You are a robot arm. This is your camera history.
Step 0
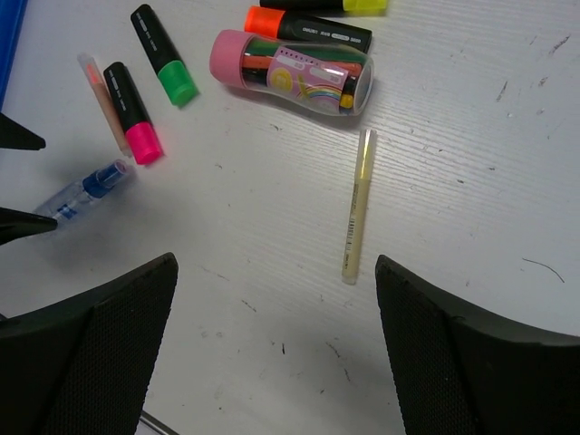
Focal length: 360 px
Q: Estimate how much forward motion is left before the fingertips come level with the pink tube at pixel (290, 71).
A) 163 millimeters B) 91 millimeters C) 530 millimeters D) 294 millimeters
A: A) 163 millimeters
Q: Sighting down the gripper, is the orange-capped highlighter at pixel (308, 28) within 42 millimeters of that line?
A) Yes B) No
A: A) Yes
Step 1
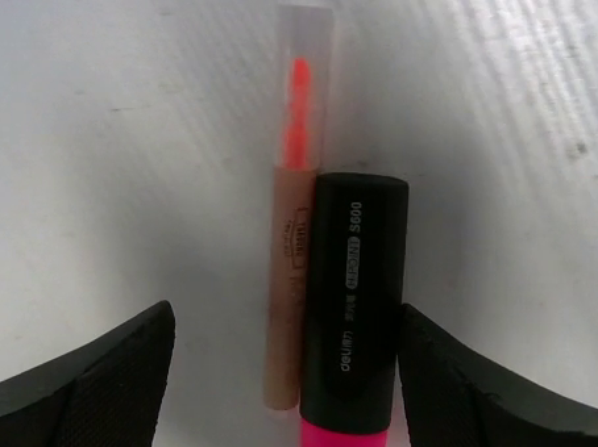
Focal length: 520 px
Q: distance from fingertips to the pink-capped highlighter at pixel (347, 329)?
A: 21 millimeters.
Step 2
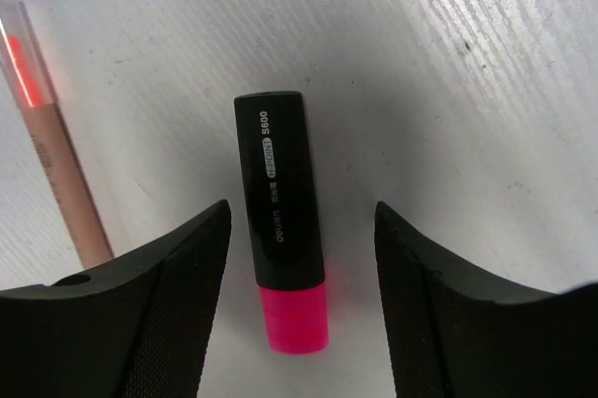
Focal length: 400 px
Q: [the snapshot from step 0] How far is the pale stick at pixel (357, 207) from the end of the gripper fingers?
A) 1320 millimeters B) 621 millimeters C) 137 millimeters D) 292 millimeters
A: C) 137 millimeters
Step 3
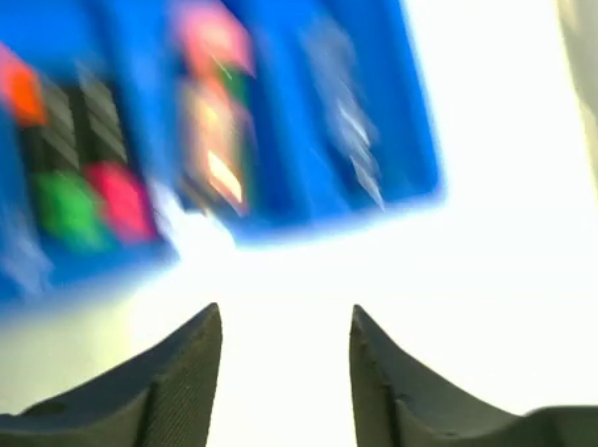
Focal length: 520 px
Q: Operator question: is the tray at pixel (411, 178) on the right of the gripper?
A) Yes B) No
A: A) Yes
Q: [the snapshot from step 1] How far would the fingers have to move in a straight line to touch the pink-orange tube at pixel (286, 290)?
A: 8 millimeters.
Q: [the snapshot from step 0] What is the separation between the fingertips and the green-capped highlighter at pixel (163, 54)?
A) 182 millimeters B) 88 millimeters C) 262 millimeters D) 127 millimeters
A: C) 262 millimeters
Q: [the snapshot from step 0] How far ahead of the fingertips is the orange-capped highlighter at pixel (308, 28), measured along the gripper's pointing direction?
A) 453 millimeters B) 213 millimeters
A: B) 213 millimeters
